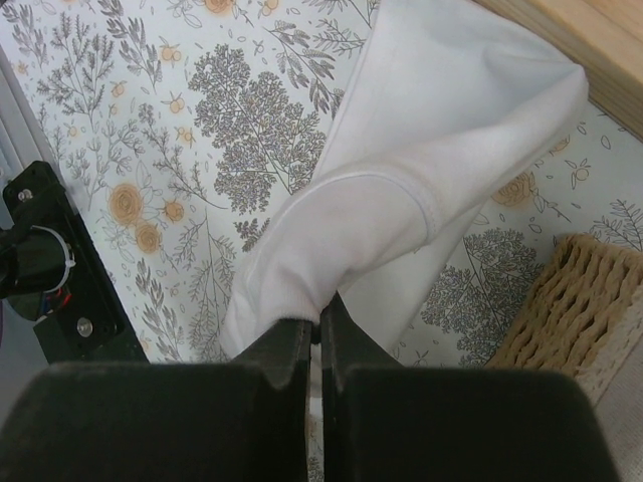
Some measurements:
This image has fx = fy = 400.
From the viewpoint of this photo, the point at 100,82 is 37 cm away.
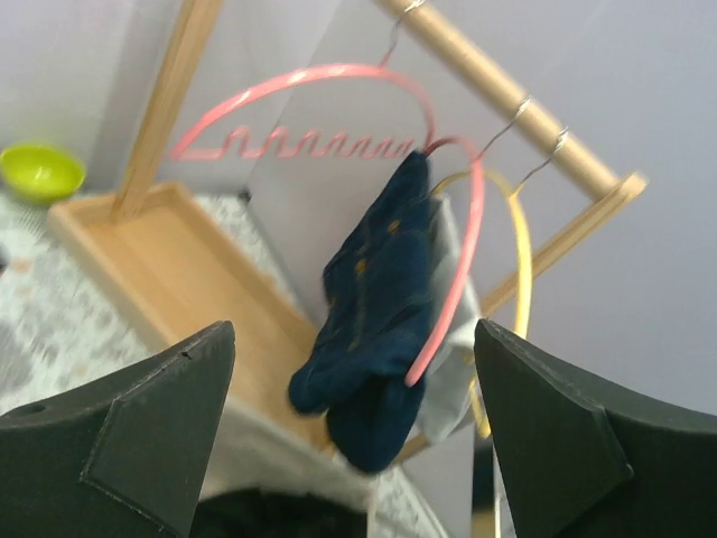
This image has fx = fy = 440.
From the viewpoint of this photo, the point at 249,105 is 87 cm away.
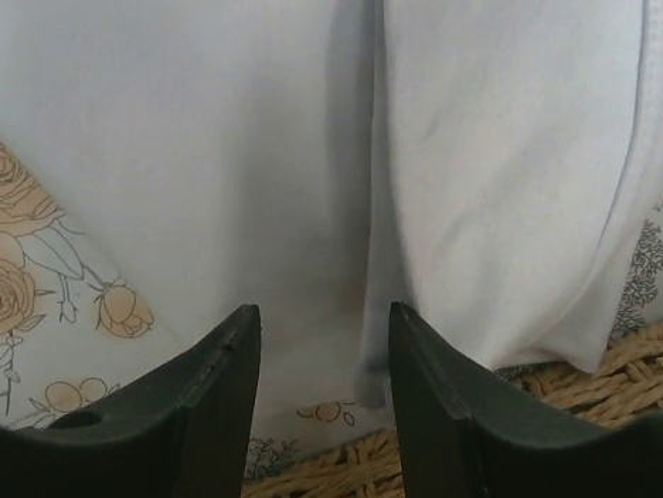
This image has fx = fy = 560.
From the viewpoint of this photo, the point at 159,117 is 16 cm away.
